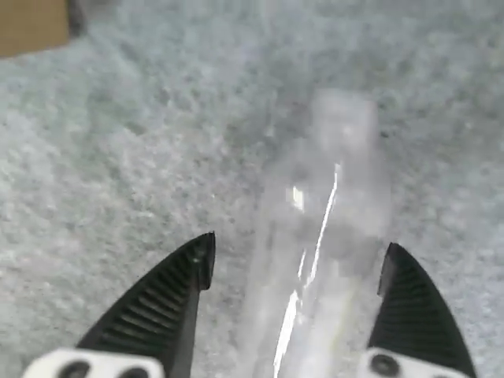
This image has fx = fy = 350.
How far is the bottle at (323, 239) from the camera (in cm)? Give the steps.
Actual span ≈ 5.1 cm
Edges: (257, 228), (378, 249)
Apparent span = √((378 − 257)² + (249 − 228)²) = 123 px
Depth = focal length × actual span / apparent span = 350 × 5.1 / 123 = 14.5 cm
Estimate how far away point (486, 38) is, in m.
0.108
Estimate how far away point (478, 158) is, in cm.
12.5
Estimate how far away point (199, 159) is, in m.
0.135
